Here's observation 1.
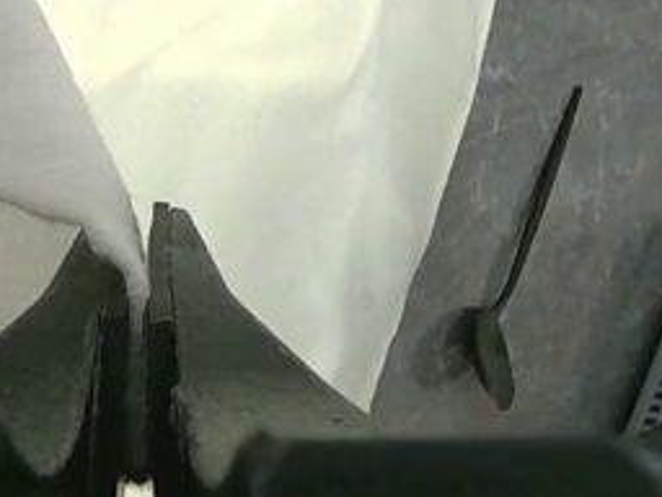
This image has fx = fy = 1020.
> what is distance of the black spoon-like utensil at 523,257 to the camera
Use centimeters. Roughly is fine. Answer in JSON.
{"value_cm": 60}
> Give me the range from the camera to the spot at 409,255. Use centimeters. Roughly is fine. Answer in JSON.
{"value_cm": 52}
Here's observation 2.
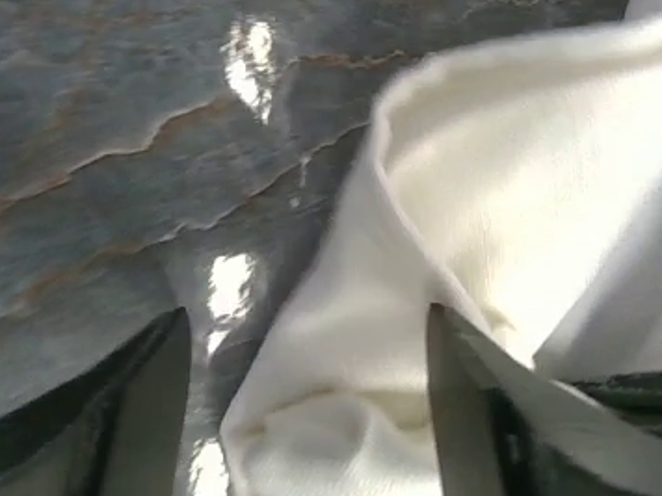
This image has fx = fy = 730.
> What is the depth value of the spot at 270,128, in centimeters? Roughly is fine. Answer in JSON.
{"value_cm": 15}
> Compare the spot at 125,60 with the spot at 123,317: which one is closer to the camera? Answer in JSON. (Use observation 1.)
{"value": "spot at 123,317"}
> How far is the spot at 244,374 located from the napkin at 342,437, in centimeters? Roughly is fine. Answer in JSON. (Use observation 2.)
{"value_cm": 3}
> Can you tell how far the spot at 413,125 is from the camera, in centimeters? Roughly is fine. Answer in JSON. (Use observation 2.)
{"value_cm": 16}
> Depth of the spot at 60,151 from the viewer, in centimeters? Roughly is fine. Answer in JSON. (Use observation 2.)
{"value_cm": 13}
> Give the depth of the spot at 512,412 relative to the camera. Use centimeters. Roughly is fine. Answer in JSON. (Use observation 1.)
{"value_cm": 63}
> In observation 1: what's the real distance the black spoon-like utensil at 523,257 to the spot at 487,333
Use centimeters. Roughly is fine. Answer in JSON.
{"value_cm": 6}
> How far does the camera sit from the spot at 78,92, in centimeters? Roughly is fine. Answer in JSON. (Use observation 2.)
{"value_cm": 13}
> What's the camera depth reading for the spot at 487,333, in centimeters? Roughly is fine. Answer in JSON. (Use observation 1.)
{"value_cm": 57}
